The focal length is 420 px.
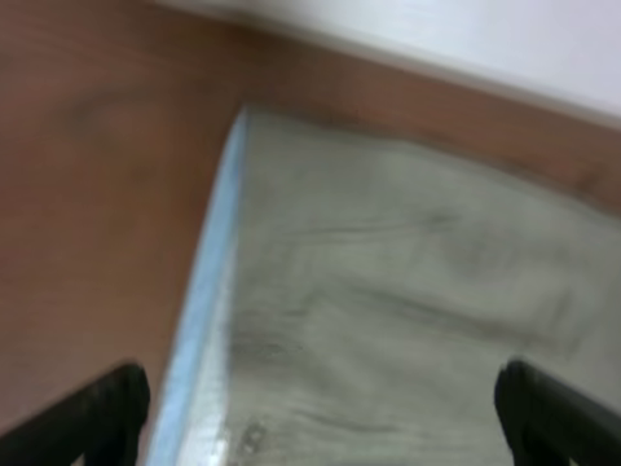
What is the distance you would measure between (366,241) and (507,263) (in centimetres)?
14.0

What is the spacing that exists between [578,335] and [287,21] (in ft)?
1.246

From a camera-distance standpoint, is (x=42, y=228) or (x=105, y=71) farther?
(x=105, y=71)

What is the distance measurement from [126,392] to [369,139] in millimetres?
288

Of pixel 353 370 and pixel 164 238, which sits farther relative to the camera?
pixel 353 370

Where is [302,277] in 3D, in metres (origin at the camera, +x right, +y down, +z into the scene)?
(-0.006, 0.032, 0.307)

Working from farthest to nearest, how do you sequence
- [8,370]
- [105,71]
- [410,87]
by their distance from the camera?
[410,87] > [105,71] > [8,370]

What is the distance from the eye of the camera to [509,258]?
0.369 metres

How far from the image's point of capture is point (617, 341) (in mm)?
399

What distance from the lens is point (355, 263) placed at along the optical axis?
322mm

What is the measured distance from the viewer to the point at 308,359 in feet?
0.987

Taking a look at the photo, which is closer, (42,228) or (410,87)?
(42,228)

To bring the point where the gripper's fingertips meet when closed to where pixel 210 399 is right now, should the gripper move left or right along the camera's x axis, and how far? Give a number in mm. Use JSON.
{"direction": "left", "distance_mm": 68}

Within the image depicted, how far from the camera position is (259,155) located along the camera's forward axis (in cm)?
30.8

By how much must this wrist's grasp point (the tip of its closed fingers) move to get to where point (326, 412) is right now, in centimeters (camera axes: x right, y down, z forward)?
(0.9, 9.4, 20.5)

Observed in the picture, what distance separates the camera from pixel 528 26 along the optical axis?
307 millimetres

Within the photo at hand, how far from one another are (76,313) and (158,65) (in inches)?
6.80

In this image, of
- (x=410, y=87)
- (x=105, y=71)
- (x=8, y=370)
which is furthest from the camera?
(x=410, y=87)

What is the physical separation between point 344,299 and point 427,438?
5.03 inches

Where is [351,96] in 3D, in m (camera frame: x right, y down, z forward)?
(0.033, -0.110, 0.338)

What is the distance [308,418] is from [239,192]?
0.548 ft

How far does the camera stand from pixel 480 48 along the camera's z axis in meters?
0.341

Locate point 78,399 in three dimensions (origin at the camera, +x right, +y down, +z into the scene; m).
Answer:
(-0.040, 0.029, 0.073)

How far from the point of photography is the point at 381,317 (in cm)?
32.3

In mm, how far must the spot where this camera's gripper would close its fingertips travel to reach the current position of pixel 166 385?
207

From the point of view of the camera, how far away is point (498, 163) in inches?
14.91

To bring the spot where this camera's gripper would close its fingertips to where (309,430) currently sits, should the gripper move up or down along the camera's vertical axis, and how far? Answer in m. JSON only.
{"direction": "down", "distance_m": 0.105}
